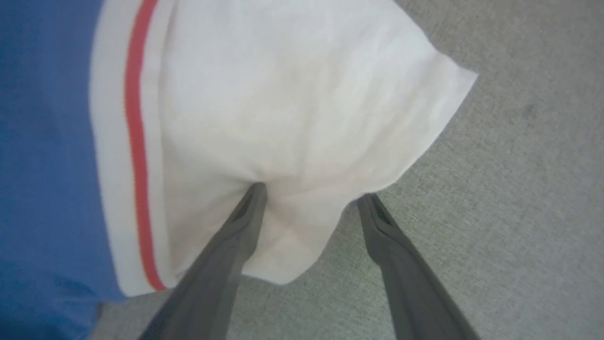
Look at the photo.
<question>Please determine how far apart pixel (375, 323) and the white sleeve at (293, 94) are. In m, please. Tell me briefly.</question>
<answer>roughly 0.106 m</answer>
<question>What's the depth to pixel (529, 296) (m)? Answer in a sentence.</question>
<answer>It's roughly 0.118 m from the lens.</answer>
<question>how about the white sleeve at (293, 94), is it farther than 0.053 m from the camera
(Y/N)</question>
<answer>Y</answer>
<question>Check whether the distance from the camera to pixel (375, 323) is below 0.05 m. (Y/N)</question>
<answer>N</answer>
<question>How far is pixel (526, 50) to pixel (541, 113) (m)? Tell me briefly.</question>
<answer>roughly 0.030 m</answer>
